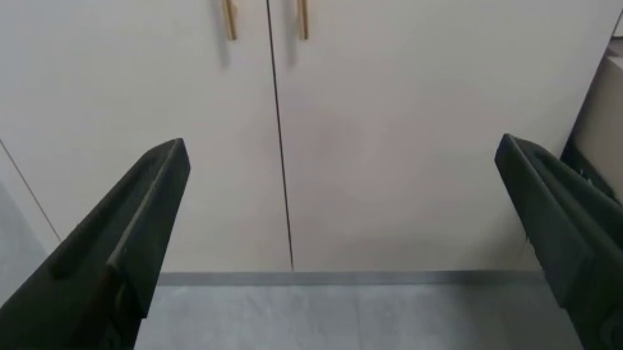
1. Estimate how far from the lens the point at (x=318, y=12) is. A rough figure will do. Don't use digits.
Forty-seven centimetres
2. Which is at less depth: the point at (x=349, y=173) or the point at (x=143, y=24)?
The point at (x=143, y=24)
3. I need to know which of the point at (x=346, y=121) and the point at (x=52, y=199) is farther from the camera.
The point at (x=52, y=199)
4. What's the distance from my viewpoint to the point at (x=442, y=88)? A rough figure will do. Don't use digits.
Fifty-three centimetres
